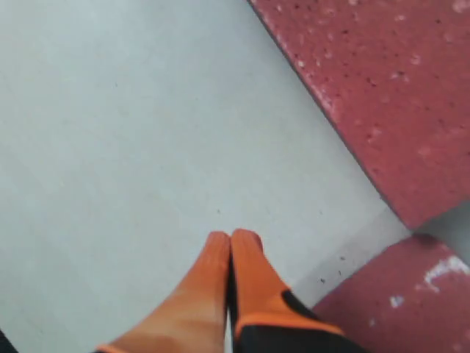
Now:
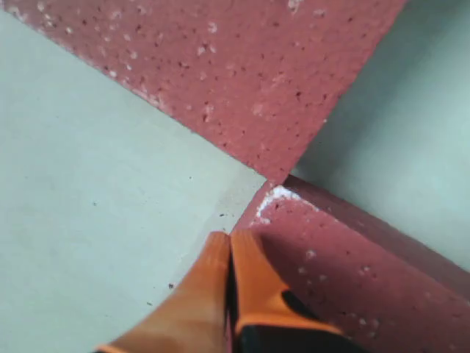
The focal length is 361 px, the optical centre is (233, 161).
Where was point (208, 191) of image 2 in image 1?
[335, 231]
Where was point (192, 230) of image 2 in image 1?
[307, 263]
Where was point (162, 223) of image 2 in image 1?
[279, 248]
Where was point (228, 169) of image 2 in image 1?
[362, 216]
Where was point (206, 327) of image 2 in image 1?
on the gripper
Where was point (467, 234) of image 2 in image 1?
out of view
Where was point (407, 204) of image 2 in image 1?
out of view
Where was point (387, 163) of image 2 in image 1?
out of view
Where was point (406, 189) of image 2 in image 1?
out of view
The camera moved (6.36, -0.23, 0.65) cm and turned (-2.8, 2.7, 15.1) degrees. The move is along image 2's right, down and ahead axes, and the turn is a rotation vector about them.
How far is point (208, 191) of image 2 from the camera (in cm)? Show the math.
Same point in image 1: (335, 231)
Lens distortion: small
With the camera's turn undone = (335, 231) rotated by (2.8, -2.7, -15.1) degrees = (329, 186)
Disparity in x = 329 − 208 = 121 px
Pixels from centre = 329 − 233 = 96 px
Depth = (focal length × move right − pixels from centre × move ahead) ÷ disparity = (361 × 6.36 − 96 × 0.65) ÷ 121 = (2295.96 − 62.4) ÷ 121 = 2233.56 ÷ 121 = 18.5 cm
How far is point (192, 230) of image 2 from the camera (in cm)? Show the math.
Same point in image 1: (307, 263)
Lens distortion: small
With the camera's turn undone = (307, 263) rotated by (2.8, -2.7, -15.1) degrees = (310, 223)
Disparity in x = 310 − 192 = 118 px
Pixels from centre = 310 − 233 = 77 px
Depth = (focal length × move right − pixels from centre × move ahead) ÷ disparity = (361 × 6.36 − 77 × 0.65) ÷ 118 = (2295.96 − 50.05) ÷ 118 = 2245.91 ÷ 118 = 19.0 cm
